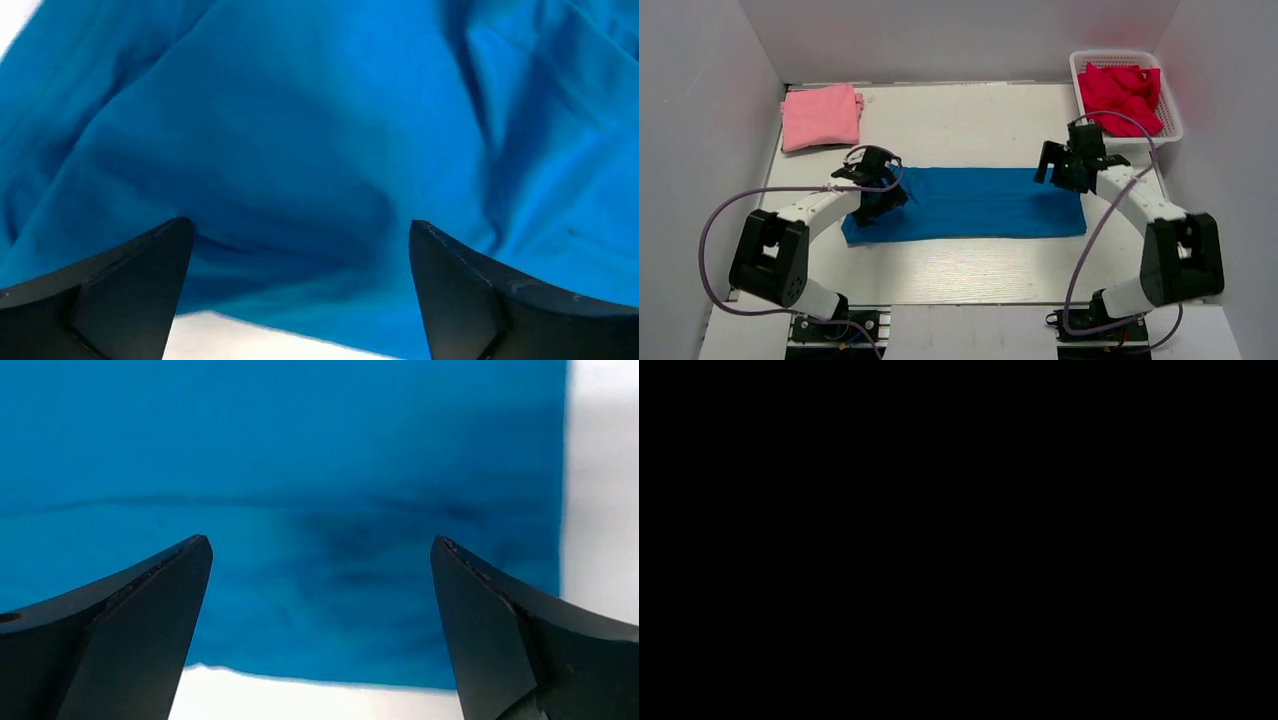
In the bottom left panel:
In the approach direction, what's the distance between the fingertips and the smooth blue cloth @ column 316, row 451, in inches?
2.7 inches.
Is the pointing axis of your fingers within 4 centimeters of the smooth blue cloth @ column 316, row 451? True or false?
True.
